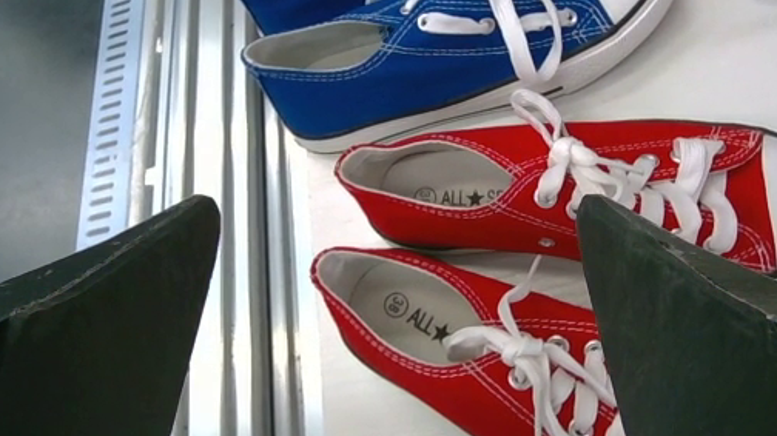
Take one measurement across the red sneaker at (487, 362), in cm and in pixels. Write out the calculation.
Physical size: about 6.8 cm
Opposite edges: (450, 419), (535, 292)
Apparent size = sqrt((535 - 450)^2 + (419 - 292)^2) = 153 px
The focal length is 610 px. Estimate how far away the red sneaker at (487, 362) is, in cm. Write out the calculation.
Distance from the camera = focal length * physical size / apparent size = 610 * 6.8 / 153 = 27.1 cm
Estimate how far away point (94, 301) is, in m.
0.09
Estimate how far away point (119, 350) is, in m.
0.10
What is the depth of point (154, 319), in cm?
11.3
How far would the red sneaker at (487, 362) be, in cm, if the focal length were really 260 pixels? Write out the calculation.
Distance from the camera = focal length * physical size / apparent size = 260 * 6.8 / 153 = 11.6 cm
